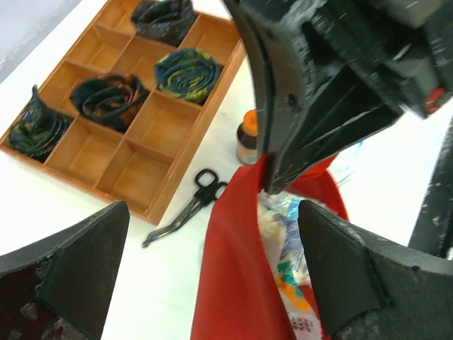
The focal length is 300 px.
Q1. What left-right shift would put the TCP in line with the red pouch?
A1. Should be 1.4 cm right.

Q2. How far does the brown wooden compartment tray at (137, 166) sit from the gripper fingertips?
A2. I estimate 31.5 cm.

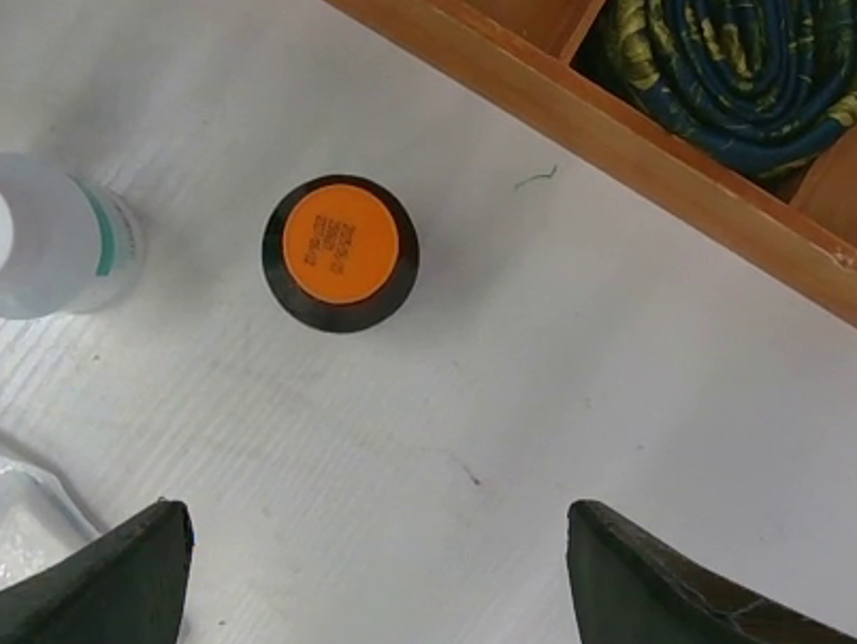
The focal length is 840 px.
Q3. What left-right shift would put the TCP in line with the small white bottle?
A3. Should be 8.6 cm left.

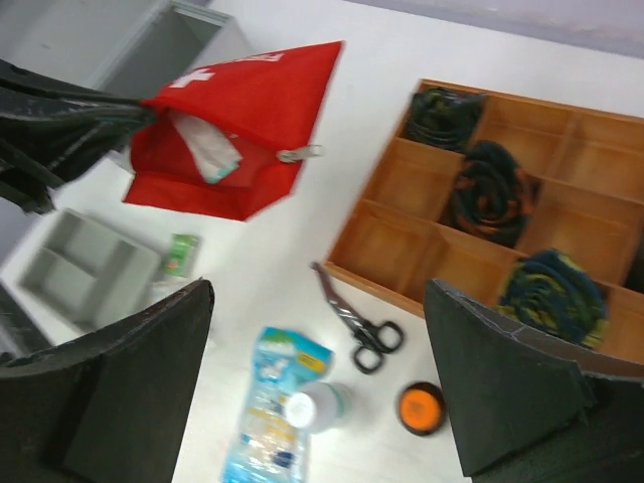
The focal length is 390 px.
Q4. What left-right shift would put the TCP in line with the red pouch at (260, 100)?
A4. Should be 4.0 cm left.

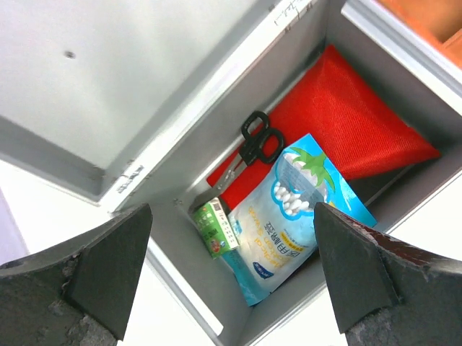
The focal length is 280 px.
Q5. What left-right shift would put the TCP in line with the red pouch?
A5. Should be 8.8 cm right.

